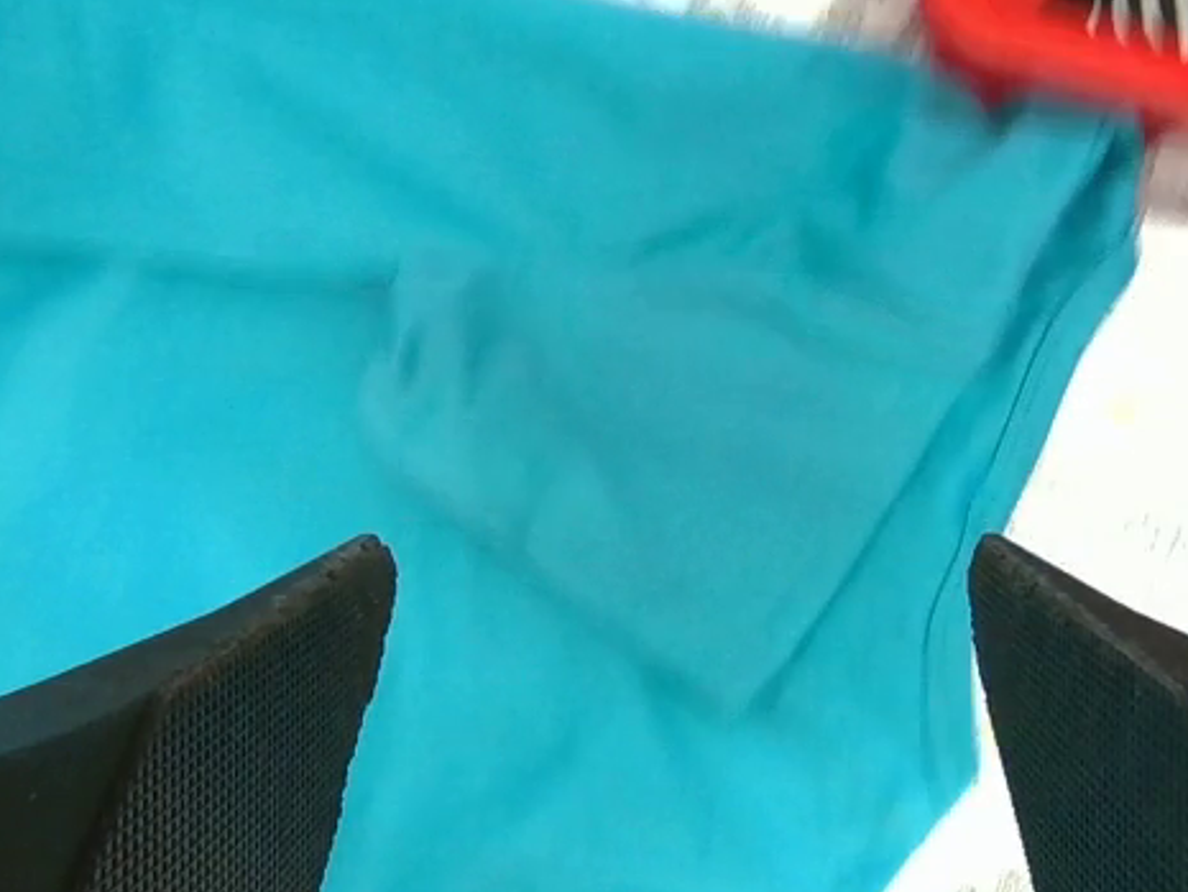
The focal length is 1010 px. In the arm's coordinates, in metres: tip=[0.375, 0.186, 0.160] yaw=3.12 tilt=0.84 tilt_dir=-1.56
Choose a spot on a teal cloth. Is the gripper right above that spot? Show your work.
Teal cloth: at (284, 246)
Going straight down, the gripper lands at: (698, 482)
Offset right in the picture ≈ -0.122 m
Offset up in the picture ≈ 0.068 m
Picture right, in the arm's axes = (cos(yaw), sin(yaw)) = (cos(3.12), sin(3.12)) = (-1.000, 0.022)
Picture up, in the arm's axes = (-sin(yaw), cos(yaw)) = (-0.022, -1.000)
Move = offset right × picture right + offset up × picture up = -0.122 × (-1.000, 0.022) + 0.068 × (-0.022, -1.000) = (0.121, -0.071) m
Goal = tip + move = (0.375, 0.186) + (0.121, -0.071) = (0.496, 0.115) m
Length of the move = √(0.121² + (-0.071)²) = 0.140 m
Lined up (within 0.02 m)? 0.140 ≥ 0.02, so no
